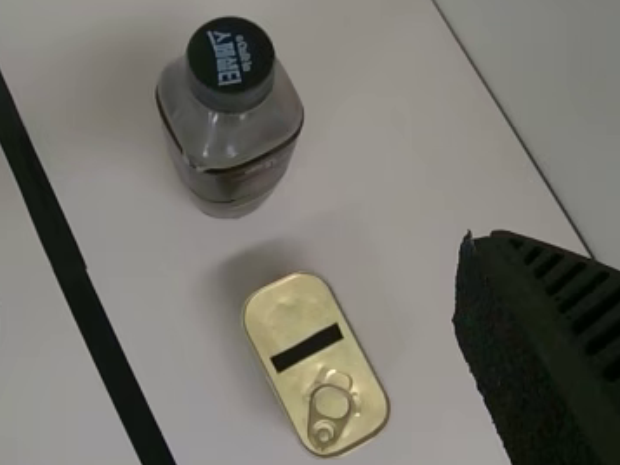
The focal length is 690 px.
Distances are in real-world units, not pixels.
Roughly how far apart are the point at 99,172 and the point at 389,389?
23.3 cm

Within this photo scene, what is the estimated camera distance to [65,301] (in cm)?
42.0

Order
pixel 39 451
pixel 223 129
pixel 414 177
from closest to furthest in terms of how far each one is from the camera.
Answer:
pixel 223 129 → pixel 39 451 → pixel 414 177

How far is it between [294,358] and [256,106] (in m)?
0.148

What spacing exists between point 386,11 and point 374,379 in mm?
268

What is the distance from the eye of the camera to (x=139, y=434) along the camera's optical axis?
1.335 feet

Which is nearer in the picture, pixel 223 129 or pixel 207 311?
pixel 223 129

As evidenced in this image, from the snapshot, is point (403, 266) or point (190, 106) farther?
point (403, 266)

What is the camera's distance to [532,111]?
46.0 centimetres

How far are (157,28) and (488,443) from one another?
352mm

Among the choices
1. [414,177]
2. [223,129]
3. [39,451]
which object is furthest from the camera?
[414,177]

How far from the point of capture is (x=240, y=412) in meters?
0.417

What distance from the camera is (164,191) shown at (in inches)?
17.48

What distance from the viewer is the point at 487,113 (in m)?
0.486

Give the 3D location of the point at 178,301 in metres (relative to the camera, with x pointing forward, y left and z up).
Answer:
(0.429, 0.084, -0.043)

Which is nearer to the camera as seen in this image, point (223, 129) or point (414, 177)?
point (223, 129)

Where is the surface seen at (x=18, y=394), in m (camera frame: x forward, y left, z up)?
(0.403, 0.176, -0.097)

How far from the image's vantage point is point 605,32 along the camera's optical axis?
1.210 ft

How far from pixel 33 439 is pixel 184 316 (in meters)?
0.114

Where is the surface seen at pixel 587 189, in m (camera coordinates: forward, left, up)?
(0.445, -0.178, 0.028)

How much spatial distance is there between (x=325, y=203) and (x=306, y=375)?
0.123 m

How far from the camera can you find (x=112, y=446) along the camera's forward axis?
40.3cm

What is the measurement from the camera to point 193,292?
43.1 cm
